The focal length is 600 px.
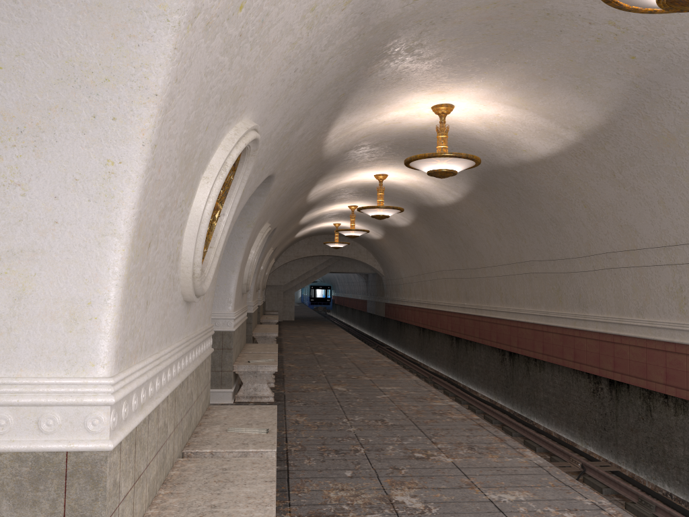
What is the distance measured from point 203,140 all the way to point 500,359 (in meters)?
11.9

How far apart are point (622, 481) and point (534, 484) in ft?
11.3

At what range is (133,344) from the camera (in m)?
2.50

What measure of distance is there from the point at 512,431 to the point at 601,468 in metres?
2.36

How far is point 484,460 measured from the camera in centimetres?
554

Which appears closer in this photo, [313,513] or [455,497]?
[313,513]

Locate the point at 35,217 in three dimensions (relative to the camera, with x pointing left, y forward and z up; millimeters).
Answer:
(1107, 2142, 149)

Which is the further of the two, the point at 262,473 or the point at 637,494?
the point at 637,494

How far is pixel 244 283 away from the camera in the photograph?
30.8ft

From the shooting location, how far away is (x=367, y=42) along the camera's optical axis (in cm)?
481

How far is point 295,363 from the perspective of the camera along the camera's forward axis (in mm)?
12415

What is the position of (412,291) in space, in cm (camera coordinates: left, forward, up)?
(-252, 2226, -122)

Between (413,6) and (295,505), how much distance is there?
3824mm

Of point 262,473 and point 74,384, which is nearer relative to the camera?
point 74,384

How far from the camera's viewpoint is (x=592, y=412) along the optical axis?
9641 millimetres

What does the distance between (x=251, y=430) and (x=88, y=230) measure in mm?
2613

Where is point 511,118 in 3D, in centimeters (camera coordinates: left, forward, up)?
(-222, 794, 187)

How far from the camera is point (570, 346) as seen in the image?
10.2m

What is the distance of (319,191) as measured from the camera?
42.0 feet

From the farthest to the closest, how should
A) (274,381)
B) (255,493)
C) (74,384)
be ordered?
(274,381), (255,493), (74,384)

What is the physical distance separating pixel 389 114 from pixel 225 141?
484cm

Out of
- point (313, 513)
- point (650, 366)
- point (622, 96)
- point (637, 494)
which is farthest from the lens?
point (650, 366)

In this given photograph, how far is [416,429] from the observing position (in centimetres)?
676
